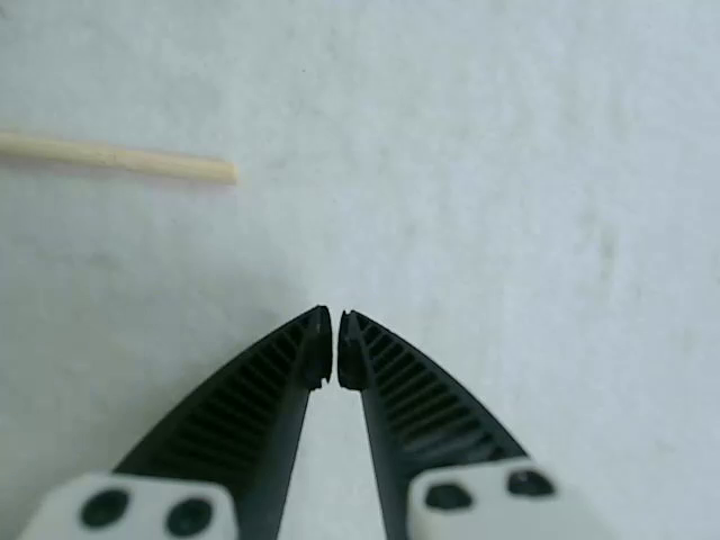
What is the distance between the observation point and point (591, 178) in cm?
22.8

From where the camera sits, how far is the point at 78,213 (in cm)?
15.9

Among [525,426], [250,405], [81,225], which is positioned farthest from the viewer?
[525,426]

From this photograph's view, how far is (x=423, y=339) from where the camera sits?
202 millimetres

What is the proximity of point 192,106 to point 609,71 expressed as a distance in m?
0.18

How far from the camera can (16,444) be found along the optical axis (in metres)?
0.16

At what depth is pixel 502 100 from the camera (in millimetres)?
208

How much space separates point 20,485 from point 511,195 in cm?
20.2

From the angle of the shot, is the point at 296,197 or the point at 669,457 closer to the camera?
the point at 296,197

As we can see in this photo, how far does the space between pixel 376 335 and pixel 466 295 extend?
0.09 m

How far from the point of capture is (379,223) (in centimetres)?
19.2

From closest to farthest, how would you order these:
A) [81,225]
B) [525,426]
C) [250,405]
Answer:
1. [250,405]
2. [81,225]
3. [525,426]

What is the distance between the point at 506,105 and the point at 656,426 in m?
0.18

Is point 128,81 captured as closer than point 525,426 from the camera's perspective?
Yes

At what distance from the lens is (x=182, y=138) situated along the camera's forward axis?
6.57 inches

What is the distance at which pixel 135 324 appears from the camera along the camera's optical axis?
0.544ft

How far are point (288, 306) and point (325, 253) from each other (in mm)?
23

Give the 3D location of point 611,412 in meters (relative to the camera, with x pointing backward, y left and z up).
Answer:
(-0.243, -0.122, -0.071)

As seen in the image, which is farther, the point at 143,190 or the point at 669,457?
the point at 669,457

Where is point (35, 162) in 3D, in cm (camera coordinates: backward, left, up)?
(-15.5, 9.6, 3.0)

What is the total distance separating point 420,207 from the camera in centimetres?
19.8

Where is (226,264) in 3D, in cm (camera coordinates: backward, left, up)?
(-17.4, 4.3, -0.1)

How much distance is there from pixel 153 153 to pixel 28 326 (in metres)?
0.07
